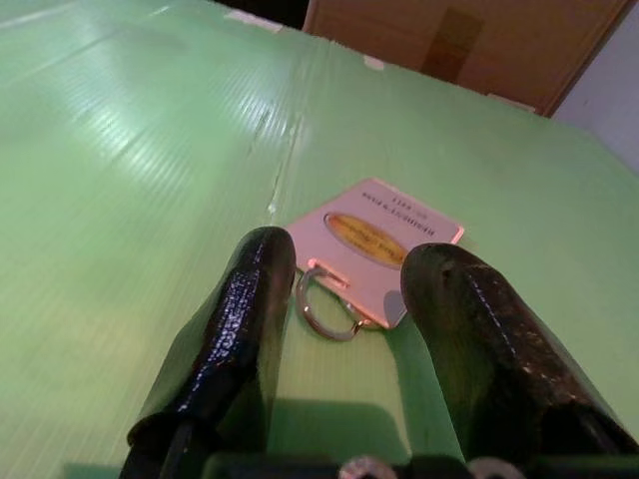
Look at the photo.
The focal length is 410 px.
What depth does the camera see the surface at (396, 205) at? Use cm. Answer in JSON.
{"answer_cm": 19.1}
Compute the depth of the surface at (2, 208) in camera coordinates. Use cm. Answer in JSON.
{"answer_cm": 12.2}
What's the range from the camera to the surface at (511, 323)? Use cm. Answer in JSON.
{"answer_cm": 6.4}
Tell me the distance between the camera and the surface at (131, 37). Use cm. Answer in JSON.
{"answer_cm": 27.2}
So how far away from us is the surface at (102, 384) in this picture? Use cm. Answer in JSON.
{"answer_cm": 9.2}
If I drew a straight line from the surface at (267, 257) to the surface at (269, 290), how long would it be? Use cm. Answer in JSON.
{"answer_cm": 1.3}
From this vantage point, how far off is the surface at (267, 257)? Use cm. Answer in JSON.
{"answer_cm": 8.6}
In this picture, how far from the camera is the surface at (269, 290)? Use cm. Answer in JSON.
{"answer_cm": 7.4}
